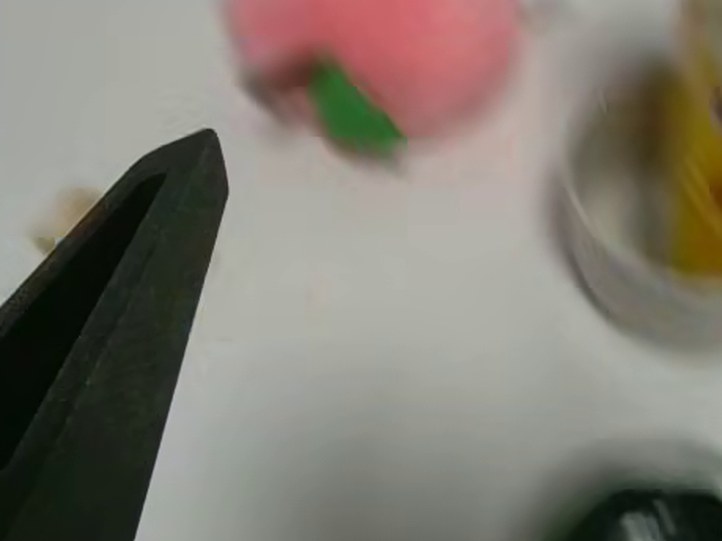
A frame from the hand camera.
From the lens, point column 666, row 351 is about 38.0 centimetres away.
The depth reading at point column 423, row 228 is 43.3 centimetres.
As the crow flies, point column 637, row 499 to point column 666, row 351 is 8.4 centimetres.
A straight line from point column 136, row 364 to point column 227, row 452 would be 28.4 centimetres long.
